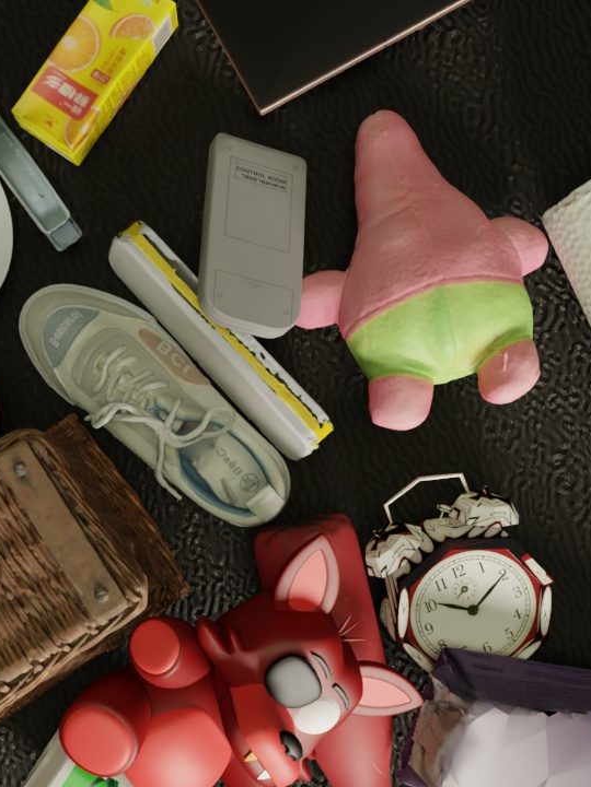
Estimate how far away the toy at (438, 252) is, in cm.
71.2
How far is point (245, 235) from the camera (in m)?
0.708
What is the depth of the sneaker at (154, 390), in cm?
71.4
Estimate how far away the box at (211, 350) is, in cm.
72.7
